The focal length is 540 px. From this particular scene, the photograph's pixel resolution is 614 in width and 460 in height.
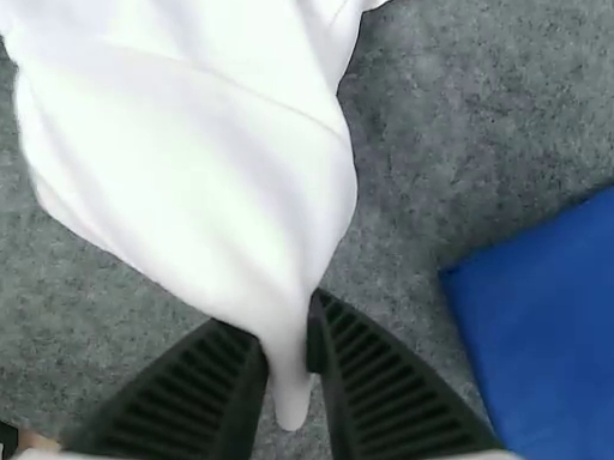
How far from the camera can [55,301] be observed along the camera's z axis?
24.0 cm

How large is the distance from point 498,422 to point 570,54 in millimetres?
191

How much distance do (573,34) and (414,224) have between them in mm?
126

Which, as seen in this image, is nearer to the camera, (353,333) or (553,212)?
(353,333)

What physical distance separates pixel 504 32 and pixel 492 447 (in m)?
0.228

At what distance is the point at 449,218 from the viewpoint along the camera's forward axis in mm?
269

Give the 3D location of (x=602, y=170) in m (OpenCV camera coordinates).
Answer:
(0.158, -0.032, 0.281)

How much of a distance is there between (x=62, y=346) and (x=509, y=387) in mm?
210

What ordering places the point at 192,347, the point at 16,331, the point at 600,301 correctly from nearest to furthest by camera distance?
the point at 192,347
the point at 16,331
the point at 600,301

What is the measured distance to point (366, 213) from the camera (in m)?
0.260

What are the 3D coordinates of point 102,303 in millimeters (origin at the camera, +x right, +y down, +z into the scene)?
(-89, 32, 244)

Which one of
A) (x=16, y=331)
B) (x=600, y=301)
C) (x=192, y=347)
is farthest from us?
(x=600, y=301)

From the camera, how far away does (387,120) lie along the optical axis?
0.254 meters

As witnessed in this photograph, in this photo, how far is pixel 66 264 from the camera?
23.8 centimetres

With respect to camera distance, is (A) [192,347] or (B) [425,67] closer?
(A) [192,347]

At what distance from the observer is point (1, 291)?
235 mm

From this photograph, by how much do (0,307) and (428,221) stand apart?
19.5 cm

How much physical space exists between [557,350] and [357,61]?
17.4 centimetres

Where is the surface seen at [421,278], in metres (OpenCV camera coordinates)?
(0.058, 0.025, 0.272)

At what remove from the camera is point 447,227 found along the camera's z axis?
269 mm

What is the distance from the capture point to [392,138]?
25.6 cm

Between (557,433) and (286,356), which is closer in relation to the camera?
(286,356)

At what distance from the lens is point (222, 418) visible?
0.304 feet
